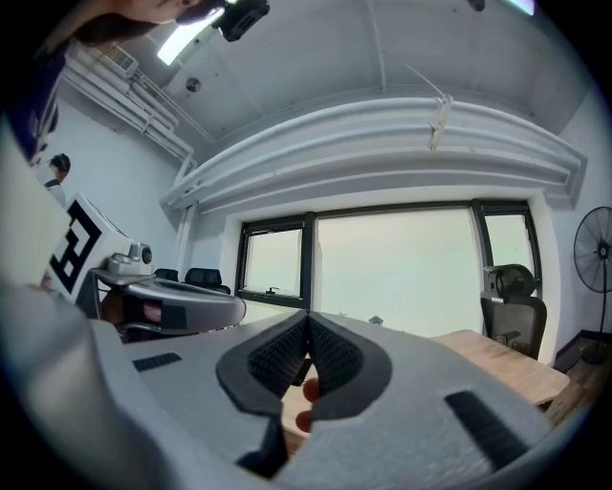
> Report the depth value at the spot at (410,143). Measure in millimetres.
Approximately 720 mm
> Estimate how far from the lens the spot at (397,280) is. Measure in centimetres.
Approximately 107.0 cm
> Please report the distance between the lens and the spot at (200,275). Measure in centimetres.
Approximately 116.9 cm
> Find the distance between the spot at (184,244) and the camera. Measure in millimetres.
Approximately 1507 mm
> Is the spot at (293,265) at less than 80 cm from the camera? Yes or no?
No
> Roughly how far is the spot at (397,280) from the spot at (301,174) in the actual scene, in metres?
Approximately 1.238 m
